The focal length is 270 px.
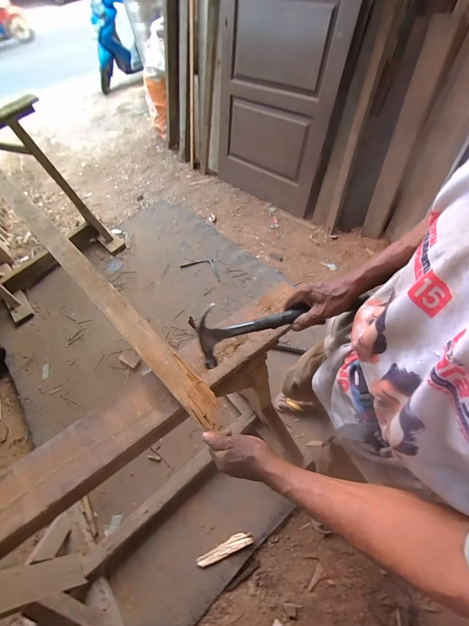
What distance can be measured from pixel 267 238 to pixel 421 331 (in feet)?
5.417

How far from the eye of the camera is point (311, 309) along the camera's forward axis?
47.3 centimetres

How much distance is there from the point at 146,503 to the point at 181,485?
14.8cm

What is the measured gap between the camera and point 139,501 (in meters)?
1.077

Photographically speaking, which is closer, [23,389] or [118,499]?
[118,499]

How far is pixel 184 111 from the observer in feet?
7.585

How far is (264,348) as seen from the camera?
0.597 metres

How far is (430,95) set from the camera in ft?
3.508

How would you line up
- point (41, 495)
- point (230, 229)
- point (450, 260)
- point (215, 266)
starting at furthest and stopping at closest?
point (230, 229)
point (215, 266)
point (41, 495)
point (450, 260)

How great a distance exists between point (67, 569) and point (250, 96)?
2.354 m

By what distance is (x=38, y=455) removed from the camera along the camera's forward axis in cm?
50.3

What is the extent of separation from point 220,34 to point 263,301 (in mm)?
1654

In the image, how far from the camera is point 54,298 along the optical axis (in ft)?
5.233

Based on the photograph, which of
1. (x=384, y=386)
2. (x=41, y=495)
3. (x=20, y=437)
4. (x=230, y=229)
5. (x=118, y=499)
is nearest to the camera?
(x=384, y=386)

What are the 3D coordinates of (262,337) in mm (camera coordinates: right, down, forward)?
(61, 55, 599)

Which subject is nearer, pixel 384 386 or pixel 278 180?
pixel 384 386

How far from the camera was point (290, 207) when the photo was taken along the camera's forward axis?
6.039 ft

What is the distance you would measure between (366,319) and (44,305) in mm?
1772

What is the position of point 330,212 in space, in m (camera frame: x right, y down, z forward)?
(0.588, -0.613, 1.660)

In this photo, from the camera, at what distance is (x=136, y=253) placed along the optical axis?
1.802 metres

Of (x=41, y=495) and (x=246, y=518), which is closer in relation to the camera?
(x=41, y=495)

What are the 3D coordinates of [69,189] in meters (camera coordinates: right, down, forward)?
(-0.941, -0.700, 1.542)

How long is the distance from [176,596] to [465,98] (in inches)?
83.39
